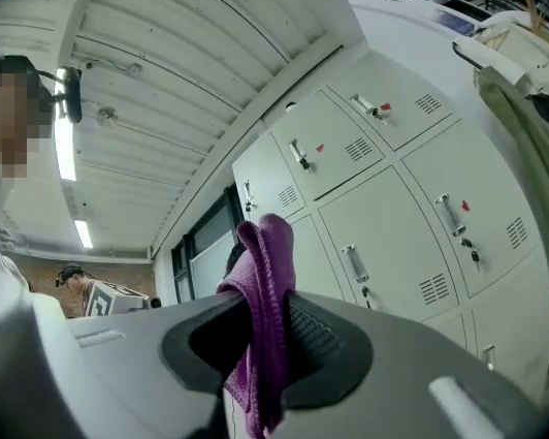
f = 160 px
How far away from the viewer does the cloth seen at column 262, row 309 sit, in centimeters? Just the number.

9.0

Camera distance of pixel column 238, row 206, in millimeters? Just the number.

2135

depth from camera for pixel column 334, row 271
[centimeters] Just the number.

45.1

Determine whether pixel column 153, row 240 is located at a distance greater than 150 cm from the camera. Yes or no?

yes

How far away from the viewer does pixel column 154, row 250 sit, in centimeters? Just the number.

366.5

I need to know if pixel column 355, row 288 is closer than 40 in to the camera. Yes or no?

yes

